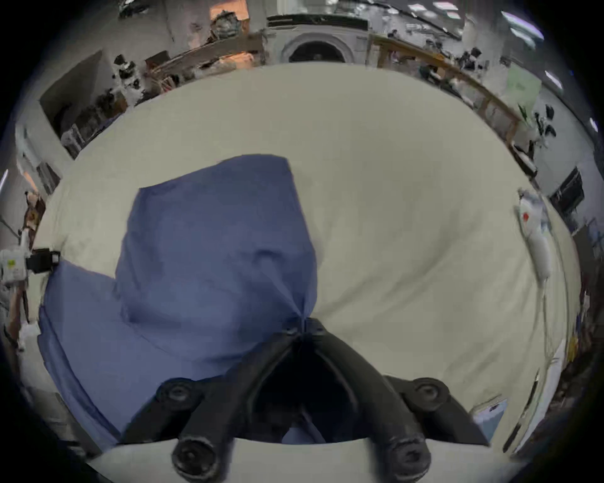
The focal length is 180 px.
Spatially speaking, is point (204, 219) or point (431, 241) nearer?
point (431, 241)

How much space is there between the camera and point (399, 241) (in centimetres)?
12.6

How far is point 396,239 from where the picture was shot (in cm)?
12.7

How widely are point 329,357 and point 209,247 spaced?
15.7 cm

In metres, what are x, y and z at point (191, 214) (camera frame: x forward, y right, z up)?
(0.183, -0.130, 0.032)

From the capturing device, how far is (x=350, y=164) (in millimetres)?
162

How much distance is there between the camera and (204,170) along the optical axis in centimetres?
18.9

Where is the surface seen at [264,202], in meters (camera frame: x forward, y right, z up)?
(0.178, -0.039, 0.041)

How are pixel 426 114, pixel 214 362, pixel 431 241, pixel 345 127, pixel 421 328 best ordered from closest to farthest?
pixel 421 328
pixel 431 241
pixel 214 362
pixel 345 127
pixel 426 114

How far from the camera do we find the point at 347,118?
0.673 ft

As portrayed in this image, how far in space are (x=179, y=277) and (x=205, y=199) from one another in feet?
0.319

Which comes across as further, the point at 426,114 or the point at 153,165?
the point at 426,114

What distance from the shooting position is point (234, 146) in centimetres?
18.1

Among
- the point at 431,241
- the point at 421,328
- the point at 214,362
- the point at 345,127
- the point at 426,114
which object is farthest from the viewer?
the point at 426,114

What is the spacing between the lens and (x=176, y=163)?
0.581 ft

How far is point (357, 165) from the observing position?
6.34 inches

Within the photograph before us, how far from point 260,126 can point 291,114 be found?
5.1 cm

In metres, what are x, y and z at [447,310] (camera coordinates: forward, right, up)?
(0.106, 0.118, -0.056)

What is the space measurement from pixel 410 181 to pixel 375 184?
4.3 centimetres

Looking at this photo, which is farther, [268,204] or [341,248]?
[268,204]

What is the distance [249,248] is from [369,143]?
17.8 centimetres

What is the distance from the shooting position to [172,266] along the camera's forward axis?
180 mm

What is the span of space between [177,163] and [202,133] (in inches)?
2.55
